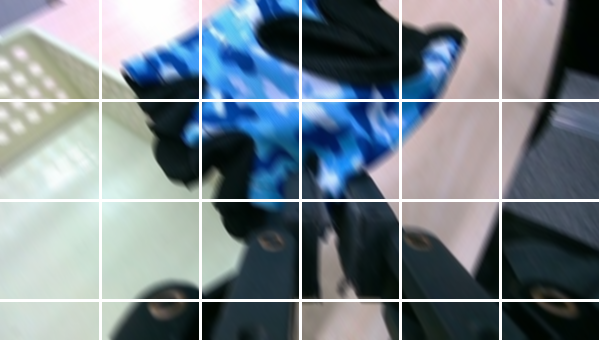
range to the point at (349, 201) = 8.2 cm
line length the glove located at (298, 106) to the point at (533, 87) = 32.0 cm
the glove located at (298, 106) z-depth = 8.7 cm
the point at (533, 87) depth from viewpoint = 30.0 cm
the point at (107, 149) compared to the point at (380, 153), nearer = the point at (380, 153)
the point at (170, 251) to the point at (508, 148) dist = 28.7 cm
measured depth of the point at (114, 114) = 28.2 cm
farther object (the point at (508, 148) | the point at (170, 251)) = the point at (508, 148)
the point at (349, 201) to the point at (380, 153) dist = 2.0 cm
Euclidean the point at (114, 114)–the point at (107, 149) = 3.3 cm
